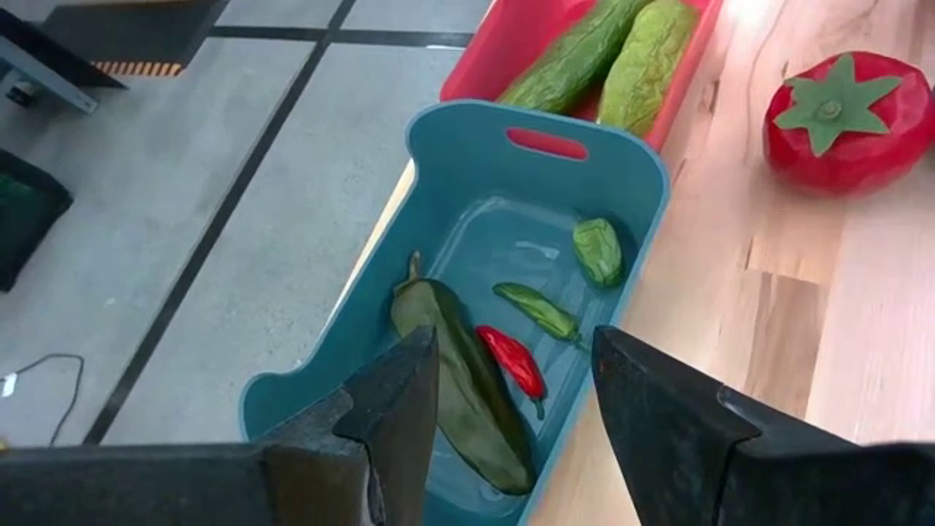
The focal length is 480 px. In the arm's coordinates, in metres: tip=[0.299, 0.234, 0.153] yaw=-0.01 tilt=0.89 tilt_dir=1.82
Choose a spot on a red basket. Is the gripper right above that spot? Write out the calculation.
Red basket: pixel (501, 41)
Where the gripper would land: (566, 416)
Gap right in the picture ~ -0.020 m
Gap up in the picture ~ 0.243 m
Picture right, in the arm's axes = (cos(yaw), sin(yaw)) = (cos(-0.01), sin(-0.01)) = (1.000, -0.010)
Picture up, in the arm's axes = (-sin(yaw), cos(yaw)) = (0.010, 1.000)
Move = gap right * picture right + gap up * picture up = -0.020 * (1.000, -0.010) + 0.243 * (0.010, 1.000) = (-0.018, 0.243) m
Goal = tip + move = (0.299, 0.234) + (-0.018, 0.243) = (0.281, 0.477) m
Distance to move = sqrt((-0.018)**2 + 0.243**2) = 0.244 m
Lined up (within 0.02 m)? 0.244 >= 0.02, so no
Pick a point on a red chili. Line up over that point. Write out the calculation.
Red chili: pixel (514, 357)
Where the gripper would land: (566, 416)
Gap right in the picture ~ -0.033 m
Gap up in the picture ~ 0.046 m
Picture right, in the arm's axes = (cos(yaw), sin(yaw)) = (cos(-0.01), sin(-0.01)) = (1.000, -0.010)
Picture up, in the arm's axes = (-sin(yaw), cos(yaw)) = (0.010, 1.000)
Move = gap right * picture right + gap up * picture up = -0.033 * (1.000, -0.010) + 0.046 * (0.010, 1.000) = (-0.033, 0.046) m
Goal = tip + move = (0.299, 0.234) + (-0.033, 0.046) = (0.266, 0.280) m
Distance to move = sqrt((-0.033)**2 + 0.046**2) = 0.057 m
Lined up to begin with (within 0.02 m)? 0.057 >= 0.02, so no
